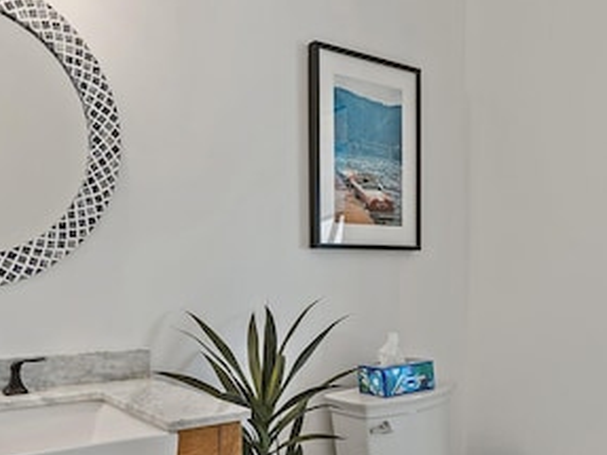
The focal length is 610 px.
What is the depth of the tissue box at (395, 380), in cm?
189.0
